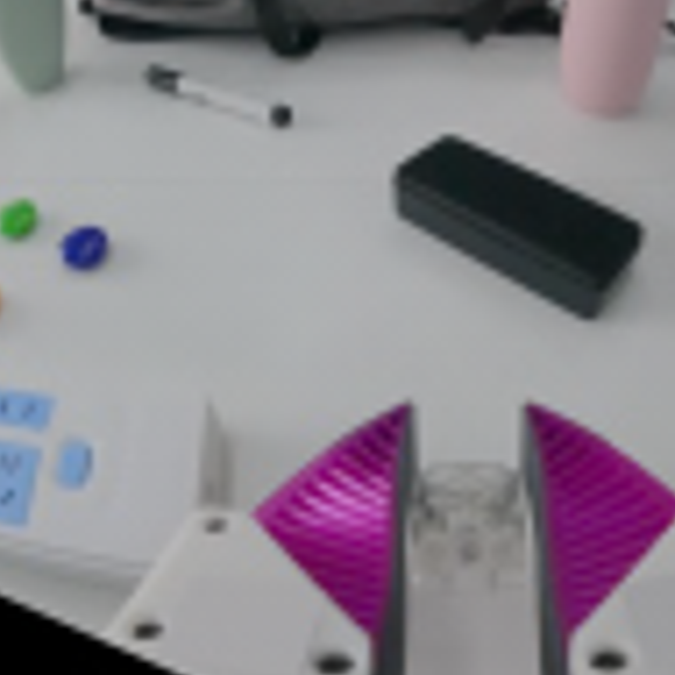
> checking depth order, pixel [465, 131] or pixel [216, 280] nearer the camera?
pixel [216, 280]
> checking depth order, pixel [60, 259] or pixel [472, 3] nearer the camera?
pixel [60, 259]
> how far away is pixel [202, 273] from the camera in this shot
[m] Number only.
0.336
